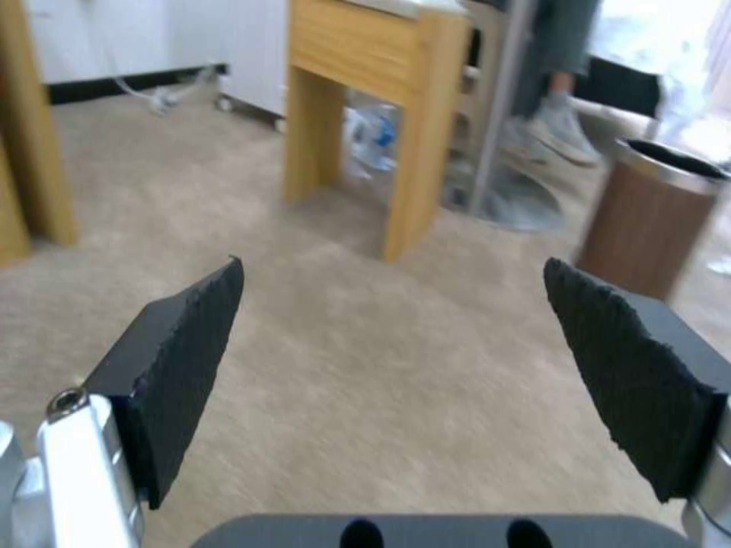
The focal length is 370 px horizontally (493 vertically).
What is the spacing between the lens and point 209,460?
42.8cm

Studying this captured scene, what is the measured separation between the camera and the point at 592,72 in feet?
5.54

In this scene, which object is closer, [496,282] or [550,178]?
[496,282]

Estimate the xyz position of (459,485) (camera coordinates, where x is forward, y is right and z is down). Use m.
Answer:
(0.451, 0.115, 0.193)

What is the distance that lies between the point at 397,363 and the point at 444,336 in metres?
0.11

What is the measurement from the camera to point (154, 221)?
29.78 inches

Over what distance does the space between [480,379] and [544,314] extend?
0.24 meters

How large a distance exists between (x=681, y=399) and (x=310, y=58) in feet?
2.56

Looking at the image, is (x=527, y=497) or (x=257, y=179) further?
(x=257, y=179)

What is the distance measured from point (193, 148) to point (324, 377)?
30.21 inches

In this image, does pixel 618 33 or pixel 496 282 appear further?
pixel 618 33

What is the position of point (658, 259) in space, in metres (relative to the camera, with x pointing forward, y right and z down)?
(0.740, 0.592, -0.024)

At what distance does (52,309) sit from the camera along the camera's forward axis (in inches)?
21.69

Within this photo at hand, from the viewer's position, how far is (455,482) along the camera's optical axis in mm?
454

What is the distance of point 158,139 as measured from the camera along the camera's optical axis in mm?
1054

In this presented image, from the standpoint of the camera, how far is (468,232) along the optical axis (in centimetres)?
94.6

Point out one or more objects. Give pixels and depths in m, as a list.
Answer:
- brown bin (655, 217): 0.722 m

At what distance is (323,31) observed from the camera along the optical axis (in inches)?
28.16
